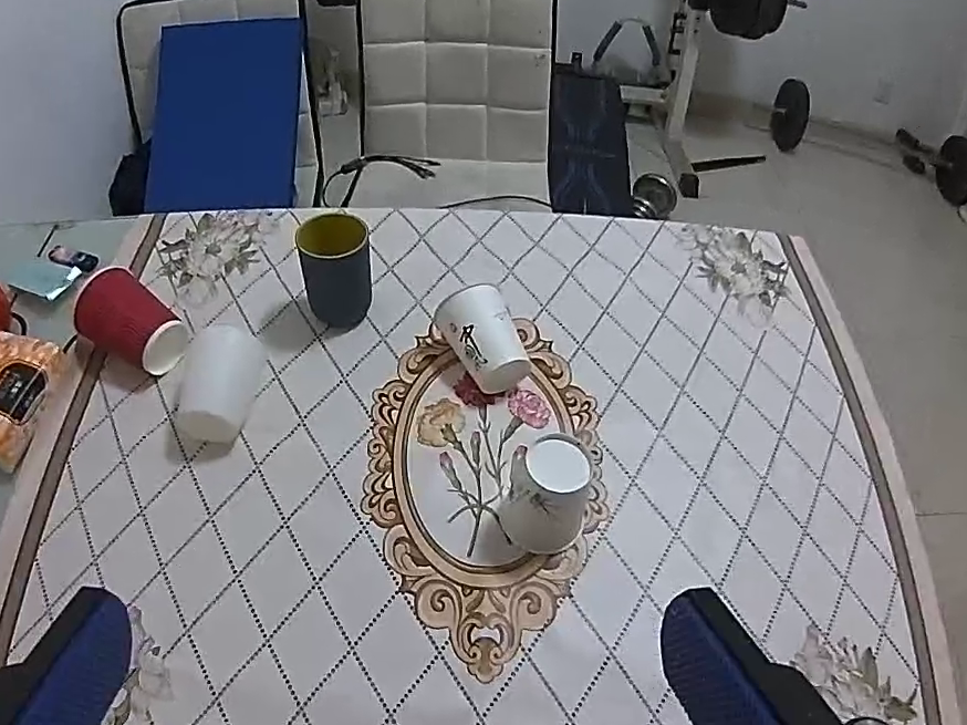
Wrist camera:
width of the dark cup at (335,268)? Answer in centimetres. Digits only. 6.9
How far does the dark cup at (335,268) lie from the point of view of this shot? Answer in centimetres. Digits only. 63.8
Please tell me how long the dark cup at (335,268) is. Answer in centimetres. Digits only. 12.6
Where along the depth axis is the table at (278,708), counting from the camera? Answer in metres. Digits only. 0.468
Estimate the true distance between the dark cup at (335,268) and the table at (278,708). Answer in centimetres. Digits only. 39.7
